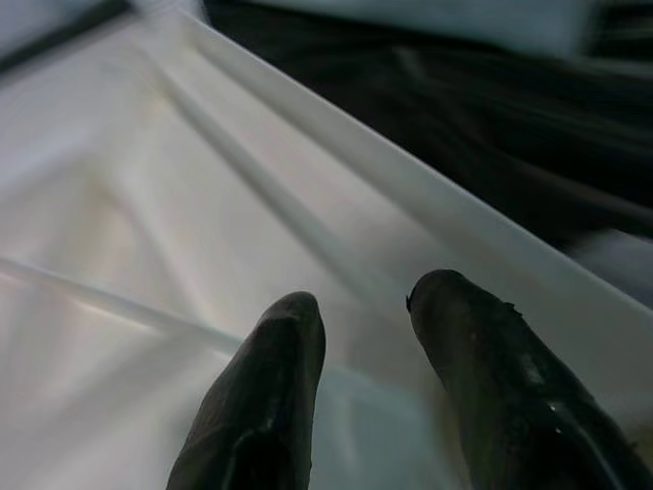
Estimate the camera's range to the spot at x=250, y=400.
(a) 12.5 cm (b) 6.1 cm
(b) 6.1 cm
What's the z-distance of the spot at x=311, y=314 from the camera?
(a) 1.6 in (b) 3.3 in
(b) 3.3 in
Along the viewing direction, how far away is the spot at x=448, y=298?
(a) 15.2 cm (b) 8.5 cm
(b) 8.5 cm
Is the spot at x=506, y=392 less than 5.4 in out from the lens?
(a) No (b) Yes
(b) Yes
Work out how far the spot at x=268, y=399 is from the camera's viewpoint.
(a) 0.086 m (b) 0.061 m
(b) 0.061 m
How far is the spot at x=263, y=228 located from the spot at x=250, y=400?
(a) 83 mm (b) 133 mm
(b) 133 mm
